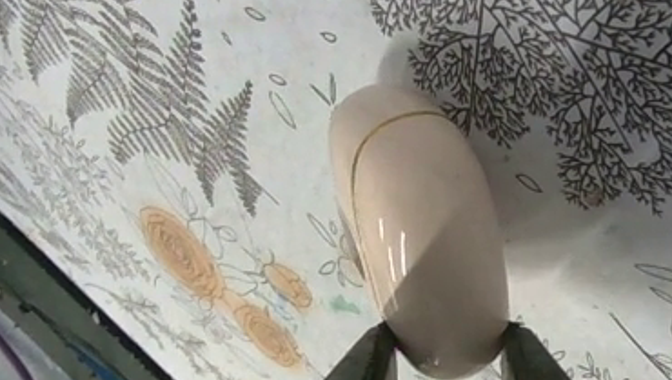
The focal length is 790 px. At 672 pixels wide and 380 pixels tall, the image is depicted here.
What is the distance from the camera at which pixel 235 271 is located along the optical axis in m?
0.260

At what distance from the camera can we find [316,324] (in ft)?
0.792

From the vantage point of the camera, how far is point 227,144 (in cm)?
21.6

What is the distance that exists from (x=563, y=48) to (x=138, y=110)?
0.147 metres

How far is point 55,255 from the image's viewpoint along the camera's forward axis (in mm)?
378

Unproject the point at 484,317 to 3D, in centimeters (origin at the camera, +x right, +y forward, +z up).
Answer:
(2.7, 14.1, -2.3)

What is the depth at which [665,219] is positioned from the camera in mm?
128

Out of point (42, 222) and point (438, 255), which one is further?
point (42, 222)

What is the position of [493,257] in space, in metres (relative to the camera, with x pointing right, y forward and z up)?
(0.029, 0.141, -0.012)

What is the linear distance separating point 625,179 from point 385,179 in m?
0.041

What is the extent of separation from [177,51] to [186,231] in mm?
78

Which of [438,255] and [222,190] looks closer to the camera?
[438,255]

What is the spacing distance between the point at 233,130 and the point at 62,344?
0.960 feet

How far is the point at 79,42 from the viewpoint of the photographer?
241 mm

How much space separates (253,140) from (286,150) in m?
0.012

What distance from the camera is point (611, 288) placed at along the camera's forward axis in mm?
147

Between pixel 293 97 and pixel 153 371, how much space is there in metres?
0.245

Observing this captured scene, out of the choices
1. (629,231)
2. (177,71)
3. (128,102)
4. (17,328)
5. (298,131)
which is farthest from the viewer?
(17,328)

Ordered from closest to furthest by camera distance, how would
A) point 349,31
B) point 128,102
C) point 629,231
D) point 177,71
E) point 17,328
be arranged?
point 629,231
point 349,31
point 177,71
point 128,102
point 17,328

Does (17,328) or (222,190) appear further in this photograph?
(17,328)

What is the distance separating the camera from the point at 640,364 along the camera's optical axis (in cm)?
15.2

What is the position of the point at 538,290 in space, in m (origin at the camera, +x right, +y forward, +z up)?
(0.043, 0.162, -0.021)

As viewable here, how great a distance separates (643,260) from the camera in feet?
0.450
